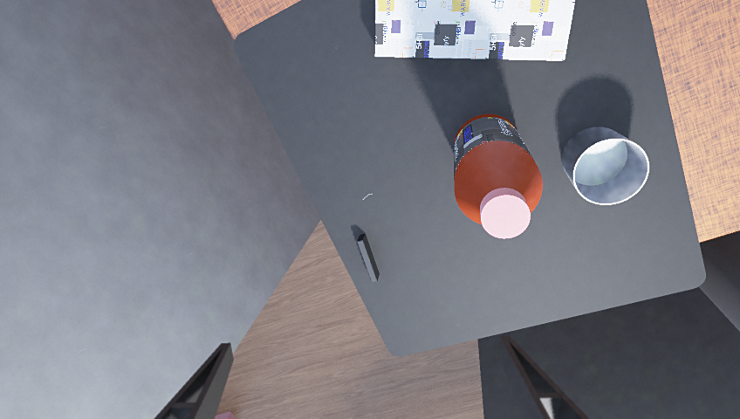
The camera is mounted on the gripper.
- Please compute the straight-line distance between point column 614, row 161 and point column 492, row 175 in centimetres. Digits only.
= 19
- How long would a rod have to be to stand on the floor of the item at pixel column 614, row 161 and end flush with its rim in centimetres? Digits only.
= 4
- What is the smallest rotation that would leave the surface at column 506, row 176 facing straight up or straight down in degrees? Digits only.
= 62
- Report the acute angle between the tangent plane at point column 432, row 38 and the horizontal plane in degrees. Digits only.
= 0
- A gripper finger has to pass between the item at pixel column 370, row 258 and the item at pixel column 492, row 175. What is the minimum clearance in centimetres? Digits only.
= 13
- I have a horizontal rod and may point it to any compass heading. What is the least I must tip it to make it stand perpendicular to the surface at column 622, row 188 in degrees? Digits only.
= 1
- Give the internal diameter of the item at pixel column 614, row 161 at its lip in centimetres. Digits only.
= 6
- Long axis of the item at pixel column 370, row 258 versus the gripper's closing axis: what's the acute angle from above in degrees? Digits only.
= 73
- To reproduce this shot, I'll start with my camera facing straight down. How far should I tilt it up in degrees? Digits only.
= 25
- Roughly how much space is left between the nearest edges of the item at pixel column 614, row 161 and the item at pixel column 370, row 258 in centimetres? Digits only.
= 21
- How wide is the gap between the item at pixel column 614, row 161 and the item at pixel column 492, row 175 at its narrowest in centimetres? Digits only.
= 4
